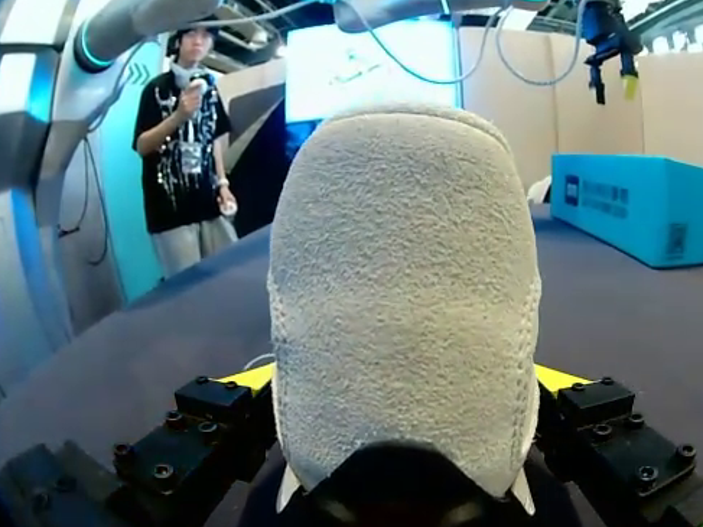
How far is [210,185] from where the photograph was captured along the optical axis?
115.4cm

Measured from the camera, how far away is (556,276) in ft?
0.871

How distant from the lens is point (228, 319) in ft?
0.826

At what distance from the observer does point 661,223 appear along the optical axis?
0.710ft

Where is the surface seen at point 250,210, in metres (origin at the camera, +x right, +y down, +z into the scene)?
(-0.644, -0.327, 1.827)

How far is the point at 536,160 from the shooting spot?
1.611 m

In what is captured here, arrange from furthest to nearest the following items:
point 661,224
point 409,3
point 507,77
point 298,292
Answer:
point 507,77, point 409,3, point 661,224, point 298,292

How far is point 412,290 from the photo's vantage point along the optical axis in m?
0.057

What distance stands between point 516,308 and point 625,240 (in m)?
0.417

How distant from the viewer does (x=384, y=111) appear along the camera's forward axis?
2.45 inches

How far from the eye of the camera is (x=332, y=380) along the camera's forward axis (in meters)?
0.058

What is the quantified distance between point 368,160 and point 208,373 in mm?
182

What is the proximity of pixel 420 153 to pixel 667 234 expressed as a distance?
392 mm

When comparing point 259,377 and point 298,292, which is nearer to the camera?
point 298,292

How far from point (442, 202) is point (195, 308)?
0.290 meters

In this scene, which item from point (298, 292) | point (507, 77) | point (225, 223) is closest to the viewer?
point (298, 292)

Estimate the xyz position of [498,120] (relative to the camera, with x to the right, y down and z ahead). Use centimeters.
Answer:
(89.7, -91.2, 160.1)

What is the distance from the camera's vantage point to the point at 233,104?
7.380 ft

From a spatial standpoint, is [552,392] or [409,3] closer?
[552,392]

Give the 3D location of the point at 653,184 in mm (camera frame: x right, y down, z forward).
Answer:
(359, -97, 221)

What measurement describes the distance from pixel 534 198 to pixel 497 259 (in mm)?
1887

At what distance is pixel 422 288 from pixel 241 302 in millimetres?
262

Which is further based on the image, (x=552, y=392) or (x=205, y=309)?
(x=205, y=309)
